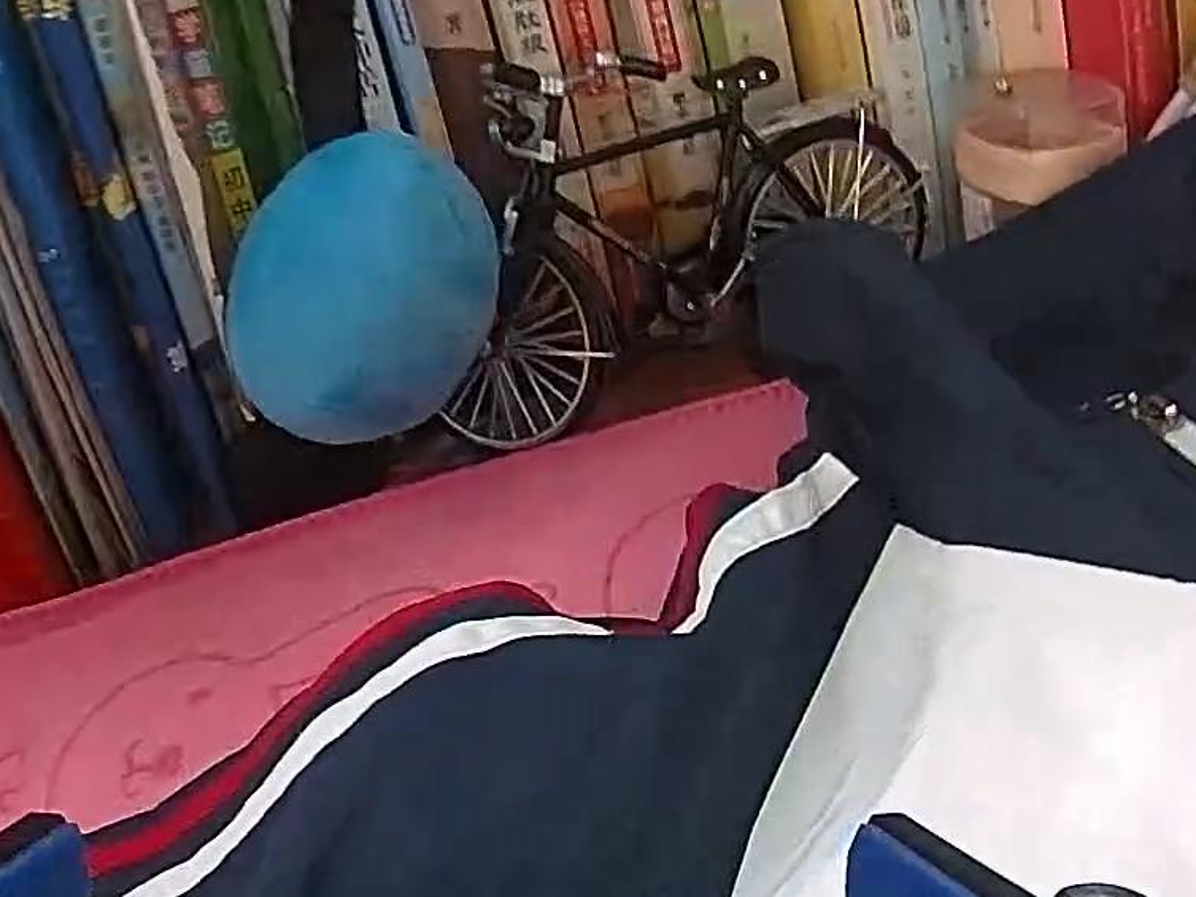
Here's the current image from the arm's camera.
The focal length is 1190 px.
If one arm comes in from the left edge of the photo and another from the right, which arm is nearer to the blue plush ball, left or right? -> Left.
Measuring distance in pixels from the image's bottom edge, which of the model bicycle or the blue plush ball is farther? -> The model bicycle.
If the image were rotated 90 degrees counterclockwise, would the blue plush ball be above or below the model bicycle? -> Below.
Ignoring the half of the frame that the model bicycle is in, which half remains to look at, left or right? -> Left.
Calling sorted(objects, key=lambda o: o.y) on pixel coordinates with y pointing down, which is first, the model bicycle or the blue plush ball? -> The model bicycle.
